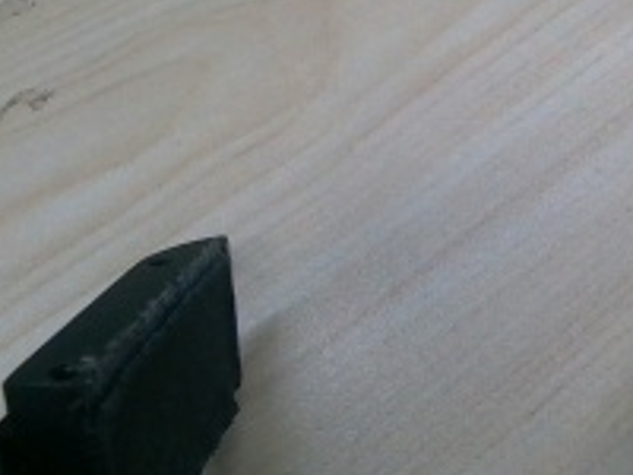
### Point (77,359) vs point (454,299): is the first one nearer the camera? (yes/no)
yes

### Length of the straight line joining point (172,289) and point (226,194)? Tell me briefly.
approx 1.9 inches

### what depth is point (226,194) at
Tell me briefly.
The depth is 5.0 inches.

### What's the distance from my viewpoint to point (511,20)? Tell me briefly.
About 5.4 inches.

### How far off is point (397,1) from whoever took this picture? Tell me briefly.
Roughly 5.6 inches.

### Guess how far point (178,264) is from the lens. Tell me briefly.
Maybe 3.5 inches.

